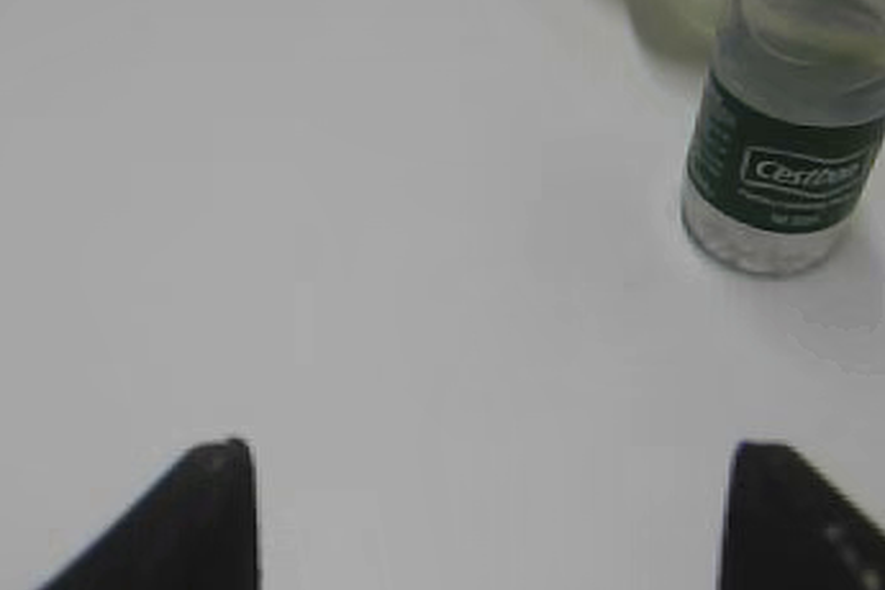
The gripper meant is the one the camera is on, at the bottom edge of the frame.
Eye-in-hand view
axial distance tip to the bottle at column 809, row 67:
11 in
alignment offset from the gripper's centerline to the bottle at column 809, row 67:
4 in right; 1 in down
